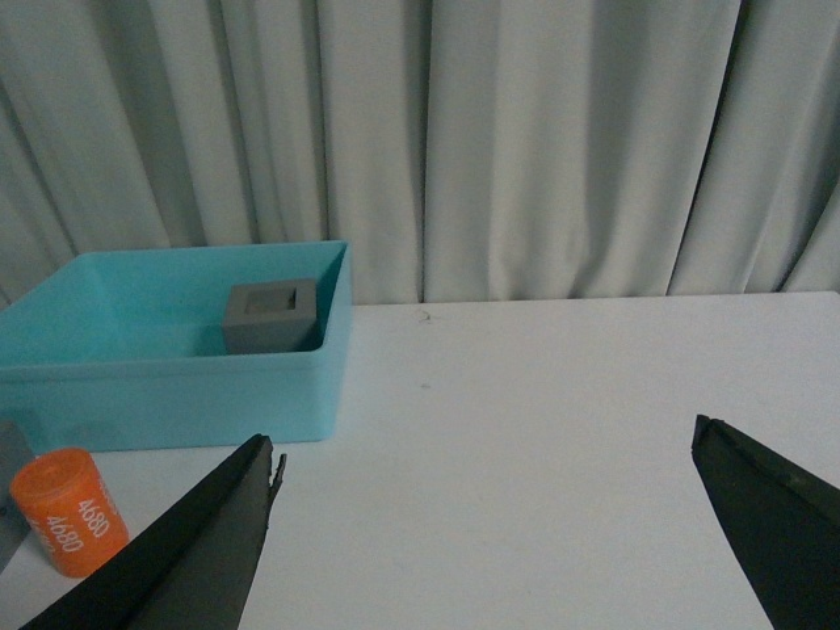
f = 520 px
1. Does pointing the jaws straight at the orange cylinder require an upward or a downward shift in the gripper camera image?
down
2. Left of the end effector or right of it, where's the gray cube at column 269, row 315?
left
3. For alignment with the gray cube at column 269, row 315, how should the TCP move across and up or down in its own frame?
6.1 inches to the left, then 7.0 inches down
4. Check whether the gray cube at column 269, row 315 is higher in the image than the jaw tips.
yes
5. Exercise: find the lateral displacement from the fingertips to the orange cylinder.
9.3 inches to the left
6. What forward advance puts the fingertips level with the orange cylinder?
6.0 inches
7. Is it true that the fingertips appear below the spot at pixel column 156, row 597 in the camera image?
no
